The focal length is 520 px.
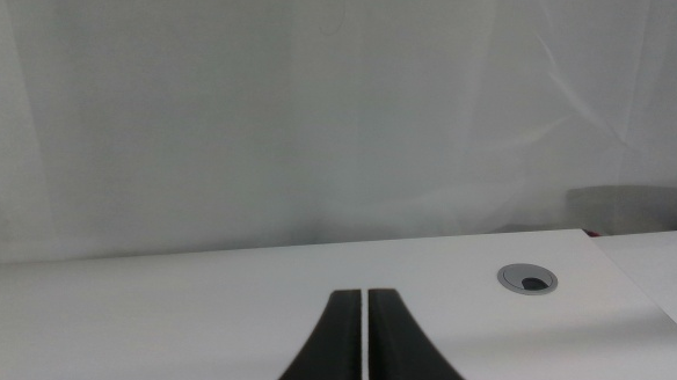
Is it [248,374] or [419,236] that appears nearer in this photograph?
[248,374]

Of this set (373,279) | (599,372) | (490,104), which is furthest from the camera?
(490,104)

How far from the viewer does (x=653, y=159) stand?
2.224ft

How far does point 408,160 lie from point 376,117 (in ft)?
0.225

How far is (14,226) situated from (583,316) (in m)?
0.592

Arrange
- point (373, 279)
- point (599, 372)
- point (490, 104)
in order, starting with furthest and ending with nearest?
point (490, 104), point (373, 279), point (599, 372)

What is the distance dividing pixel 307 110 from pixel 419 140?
0.136 metres

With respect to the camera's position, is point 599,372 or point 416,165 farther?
point 416,165

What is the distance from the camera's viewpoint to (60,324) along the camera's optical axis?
0.474 meters

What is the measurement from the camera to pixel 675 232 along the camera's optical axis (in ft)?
2.225

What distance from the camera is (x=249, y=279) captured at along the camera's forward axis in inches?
21.30

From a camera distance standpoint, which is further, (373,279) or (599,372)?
(373,279)

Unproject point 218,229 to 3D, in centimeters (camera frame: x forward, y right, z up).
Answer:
(62.1, -14.1, -4.7)

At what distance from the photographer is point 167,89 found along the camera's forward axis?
0.547 m

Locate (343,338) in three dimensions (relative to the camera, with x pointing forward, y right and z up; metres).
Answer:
(0.091, 0.001, -0.026)

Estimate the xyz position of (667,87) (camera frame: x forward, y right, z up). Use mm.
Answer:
(638, 402, 126)

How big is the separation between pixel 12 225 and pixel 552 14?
63.4cm

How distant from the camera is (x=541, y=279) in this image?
1.770 feet

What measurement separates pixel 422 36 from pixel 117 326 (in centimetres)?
41.4

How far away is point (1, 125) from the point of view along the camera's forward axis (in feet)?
1.751

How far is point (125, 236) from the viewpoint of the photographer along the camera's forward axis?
2.000ft

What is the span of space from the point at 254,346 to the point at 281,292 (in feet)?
0.268

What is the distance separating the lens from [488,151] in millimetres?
633
